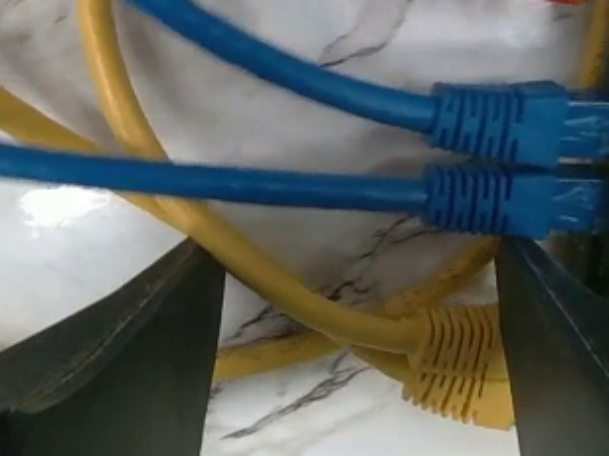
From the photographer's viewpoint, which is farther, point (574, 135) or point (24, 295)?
point (24, 295)

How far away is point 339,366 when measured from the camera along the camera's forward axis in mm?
174

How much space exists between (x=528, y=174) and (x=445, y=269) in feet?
0.122

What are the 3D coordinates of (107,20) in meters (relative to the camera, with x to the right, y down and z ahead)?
(-0.033, -0.035, 0.132)

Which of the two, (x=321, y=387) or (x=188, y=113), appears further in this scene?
(x=321, y=387)

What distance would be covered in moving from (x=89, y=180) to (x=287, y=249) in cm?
4.4

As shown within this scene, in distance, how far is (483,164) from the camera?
0.442 feet

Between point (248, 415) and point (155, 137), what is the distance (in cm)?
7.1

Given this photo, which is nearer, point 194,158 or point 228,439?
point 194,158

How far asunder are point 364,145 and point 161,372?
0.198ft

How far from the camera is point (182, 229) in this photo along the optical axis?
14.4cm

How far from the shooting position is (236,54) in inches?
5.01

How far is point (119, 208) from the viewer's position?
6.08 inches

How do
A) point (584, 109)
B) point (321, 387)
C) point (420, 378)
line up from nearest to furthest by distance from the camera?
point (584, 109) < point (420, 378) < point (321, 387)

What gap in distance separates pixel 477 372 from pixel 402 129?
48 millimetres

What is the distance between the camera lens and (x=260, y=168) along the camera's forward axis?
151 millimetres

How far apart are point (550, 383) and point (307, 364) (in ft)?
0.262

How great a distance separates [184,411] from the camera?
0.124 meters

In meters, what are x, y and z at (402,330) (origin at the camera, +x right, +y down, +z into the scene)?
(0.019, 0.019, 0.149)

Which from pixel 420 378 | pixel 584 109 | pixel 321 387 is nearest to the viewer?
pixel 584 109

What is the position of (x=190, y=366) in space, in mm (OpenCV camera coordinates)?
(-17, 21, 127)

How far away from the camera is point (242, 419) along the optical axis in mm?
180

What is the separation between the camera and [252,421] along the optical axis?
18.1cm
